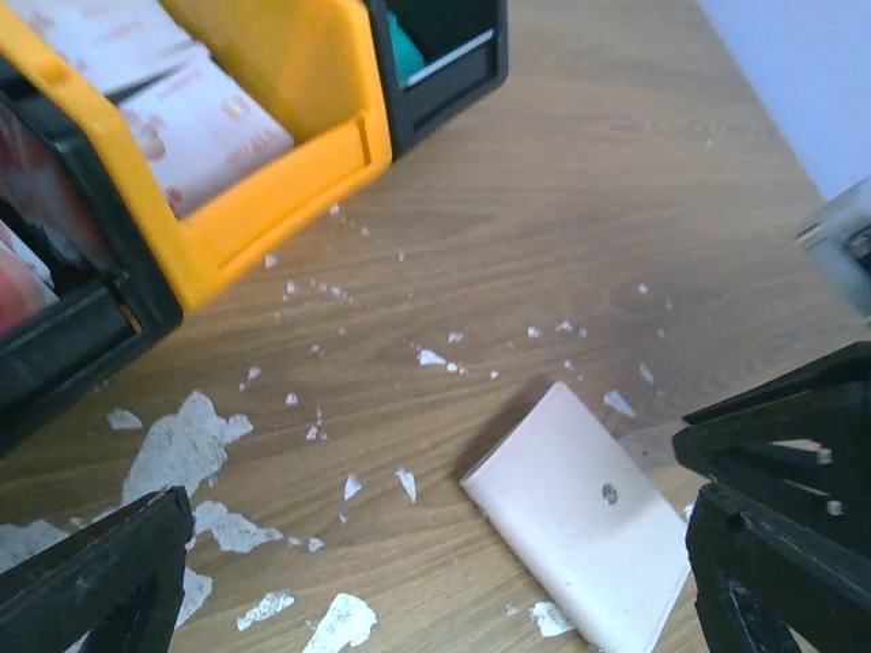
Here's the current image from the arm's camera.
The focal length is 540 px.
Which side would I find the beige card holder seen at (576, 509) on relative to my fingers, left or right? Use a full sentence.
With the gripper as reference, the beige card holder seen at (576, 509) sits to the right.
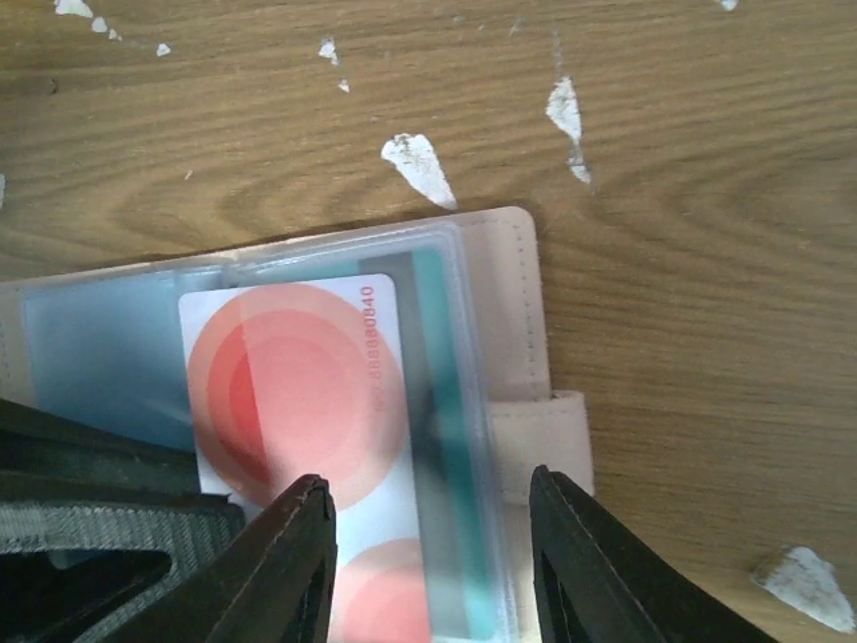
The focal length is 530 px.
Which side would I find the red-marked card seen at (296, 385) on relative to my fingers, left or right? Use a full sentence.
With the gripper as reference, the red-marked card seen at (296, 385) sits to the left.
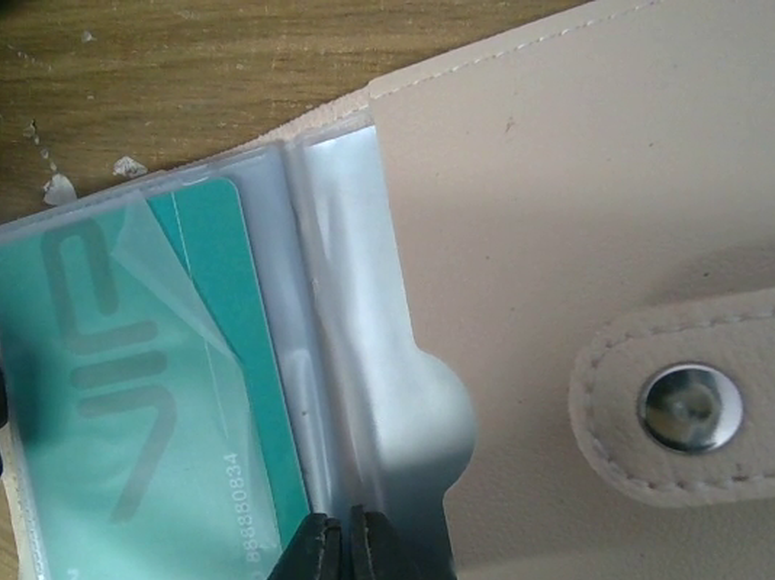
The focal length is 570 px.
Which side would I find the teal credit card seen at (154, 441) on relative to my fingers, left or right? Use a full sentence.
With the gripper as reference, the teal credit card seen at (154, 441) sits to the left.
